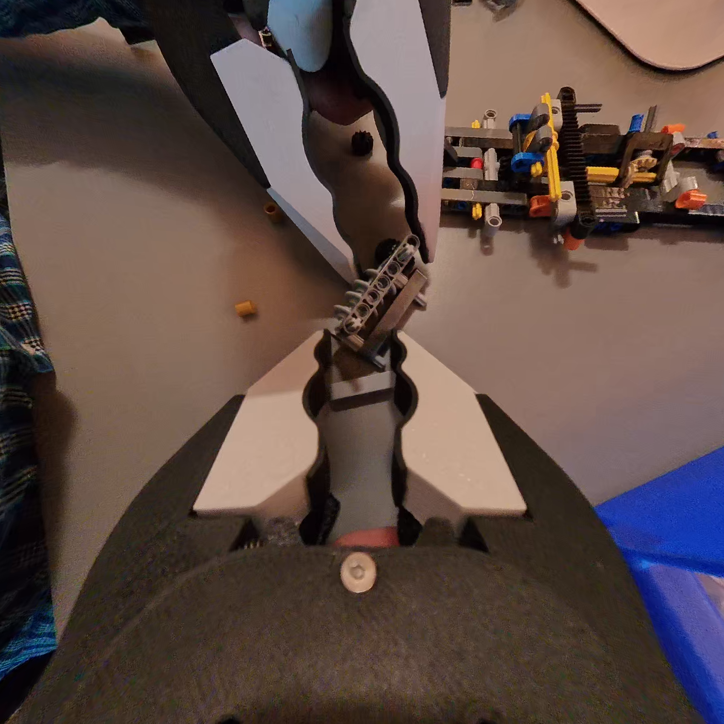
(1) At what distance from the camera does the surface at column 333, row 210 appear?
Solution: Its depth is about 5.2 inches.
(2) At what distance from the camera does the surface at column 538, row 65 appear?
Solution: Its depth is about 8.0 inches.
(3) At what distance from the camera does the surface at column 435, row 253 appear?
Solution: Its depth is about 6.1 inches.
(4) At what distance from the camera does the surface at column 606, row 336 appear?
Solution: Its depth is about 6.1 inches.
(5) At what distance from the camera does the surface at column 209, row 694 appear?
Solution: Its depth is about 1.5 inches.
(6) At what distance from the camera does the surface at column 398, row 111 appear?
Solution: Its depth is about 4.6 inches.
